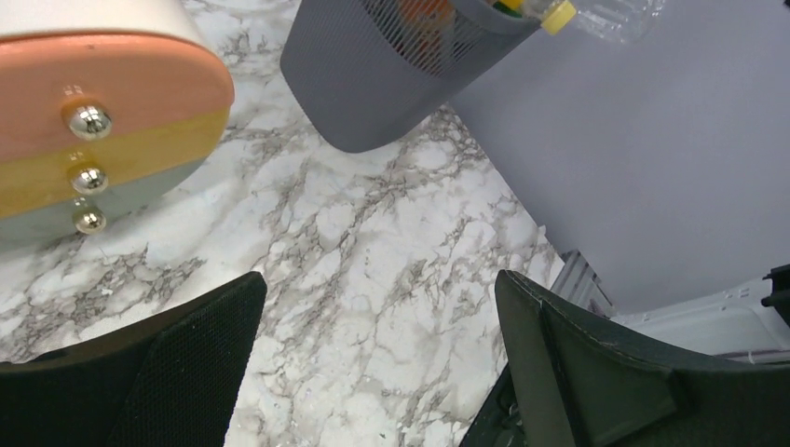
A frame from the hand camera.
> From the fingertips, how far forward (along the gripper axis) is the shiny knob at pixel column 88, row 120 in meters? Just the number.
0.109
